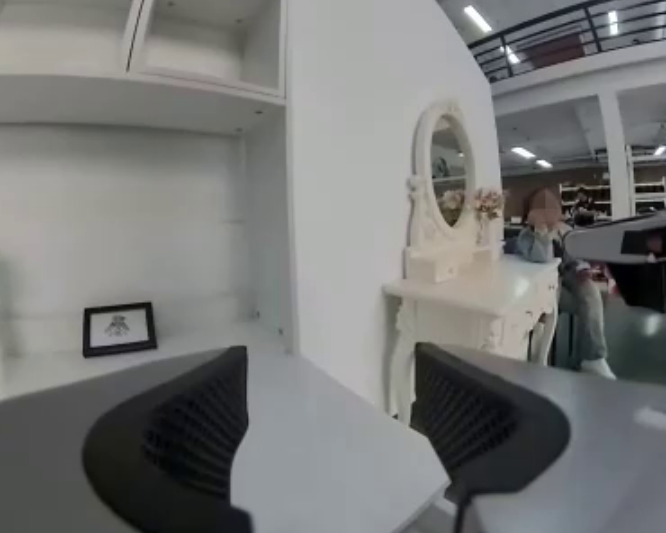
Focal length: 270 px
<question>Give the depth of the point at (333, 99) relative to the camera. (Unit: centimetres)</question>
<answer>80.3</answer>
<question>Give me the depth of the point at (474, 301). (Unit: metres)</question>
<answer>0.783</answer>
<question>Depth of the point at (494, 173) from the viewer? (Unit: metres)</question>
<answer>1.719</answer>
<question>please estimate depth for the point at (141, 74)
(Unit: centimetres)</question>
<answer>30.3</answer>
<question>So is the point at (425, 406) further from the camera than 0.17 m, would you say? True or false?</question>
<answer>false</answer>
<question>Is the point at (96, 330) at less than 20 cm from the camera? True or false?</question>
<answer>false</answer>
